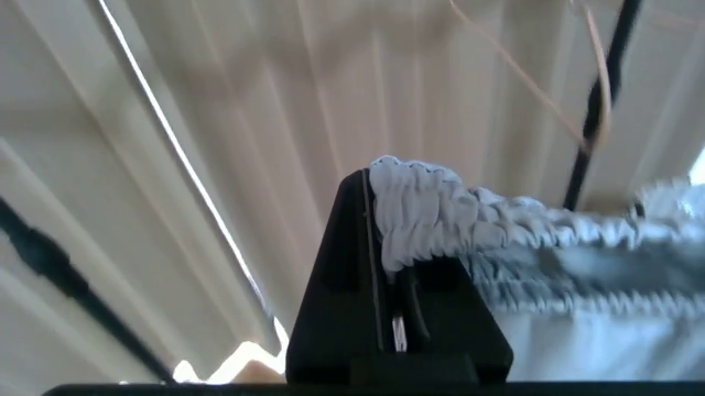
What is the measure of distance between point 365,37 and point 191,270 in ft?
2.169

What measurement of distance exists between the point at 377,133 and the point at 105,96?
1.595 feet

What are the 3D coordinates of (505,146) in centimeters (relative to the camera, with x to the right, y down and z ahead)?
(36.7, -11.8, 85.2)

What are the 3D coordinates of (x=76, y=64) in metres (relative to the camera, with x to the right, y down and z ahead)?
(-0.425, -0.204, 0.547)

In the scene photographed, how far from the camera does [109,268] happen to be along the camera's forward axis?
2.536ft

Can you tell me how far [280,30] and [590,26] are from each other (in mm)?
631

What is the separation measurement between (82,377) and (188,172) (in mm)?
731

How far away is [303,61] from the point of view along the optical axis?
2.060ft

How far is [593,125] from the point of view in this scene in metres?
0.506

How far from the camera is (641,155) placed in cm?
99.7

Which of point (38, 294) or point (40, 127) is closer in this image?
point (40, 127)

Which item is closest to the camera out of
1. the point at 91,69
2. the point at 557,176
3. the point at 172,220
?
the point at 91,69

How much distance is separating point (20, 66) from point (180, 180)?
11.06 inches

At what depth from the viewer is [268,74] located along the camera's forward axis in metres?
0.616

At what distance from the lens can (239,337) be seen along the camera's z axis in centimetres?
103.9

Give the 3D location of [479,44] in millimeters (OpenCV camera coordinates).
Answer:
(249, -294, 692)

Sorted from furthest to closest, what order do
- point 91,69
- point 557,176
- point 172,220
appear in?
point 557,176 > point 172,220 > point 91,69

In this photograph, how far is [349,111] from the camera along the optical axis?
2.304 ft

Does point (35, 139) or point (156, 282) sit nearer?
point (35, 139)

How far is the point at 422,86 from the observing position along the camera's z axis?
0.714 meters

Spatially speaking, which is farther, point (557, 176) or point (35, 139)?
point (557, 176)

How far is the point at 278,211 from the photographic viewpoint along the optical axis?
0.805 metres

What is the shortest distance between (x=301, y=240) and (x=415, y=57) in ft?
1.569
